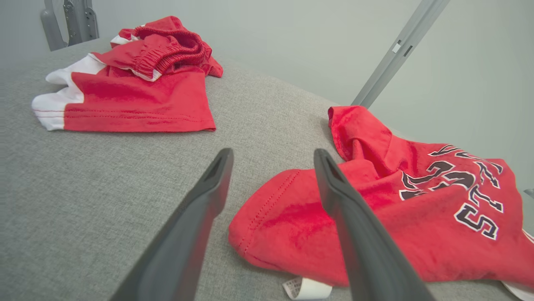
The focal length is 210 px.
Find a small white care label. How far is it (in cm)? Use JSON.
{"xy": [303, 289], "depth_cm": 13.9}
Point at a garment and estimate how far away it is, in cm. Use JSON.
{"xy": [134, 91], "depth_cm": 20.3}
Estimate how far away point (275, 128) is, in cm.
26.1
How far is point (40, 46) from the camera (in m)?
0.522
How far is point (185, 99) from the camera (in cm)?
21.8
